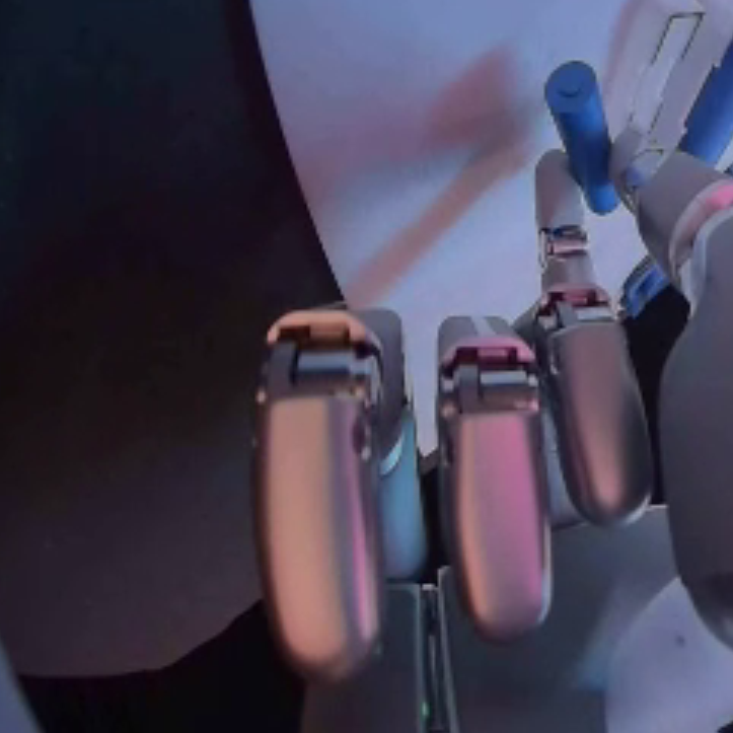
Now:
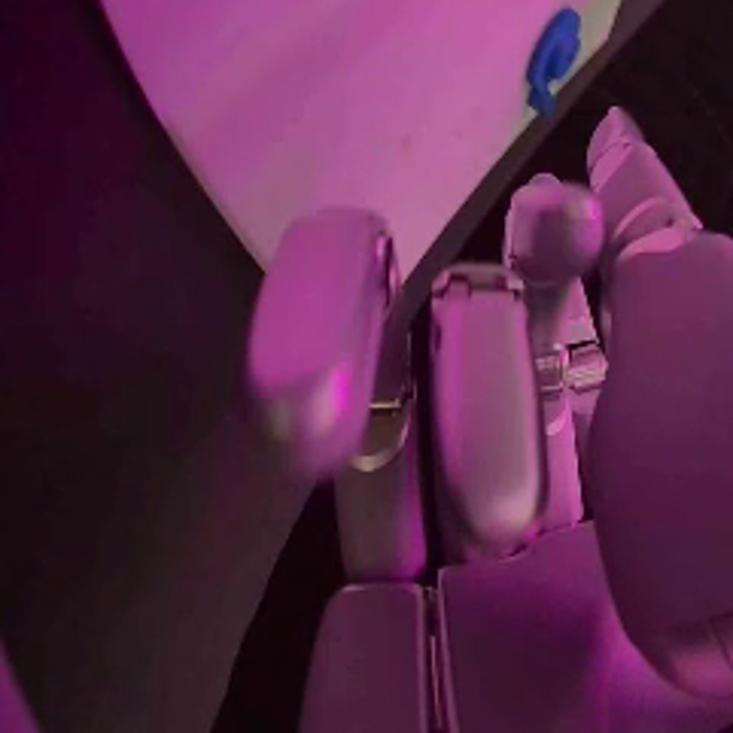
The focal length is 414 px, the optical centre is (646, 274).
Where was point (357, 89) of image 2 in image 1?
[483, 320]
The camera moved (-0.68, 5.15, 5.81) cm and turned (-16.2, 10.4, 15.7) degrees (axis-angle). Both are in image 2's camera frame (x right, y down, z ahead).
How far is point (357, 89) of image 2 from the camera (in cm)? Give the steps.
Same point in image 1: (483, 320)
Lens distortion: too large to triangulate
Depth ≈ 13.9 cm
